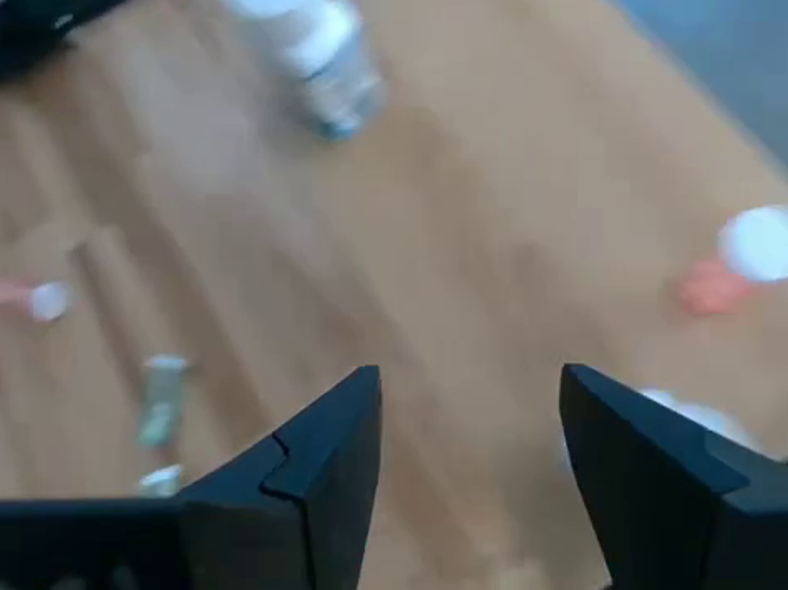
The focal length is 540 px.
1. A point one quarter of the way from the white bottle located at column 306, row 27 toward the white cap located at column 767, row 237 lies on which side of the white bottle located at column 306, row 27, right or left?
right
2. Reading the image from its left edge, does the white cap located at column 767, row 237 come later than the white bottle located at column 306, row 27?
yes
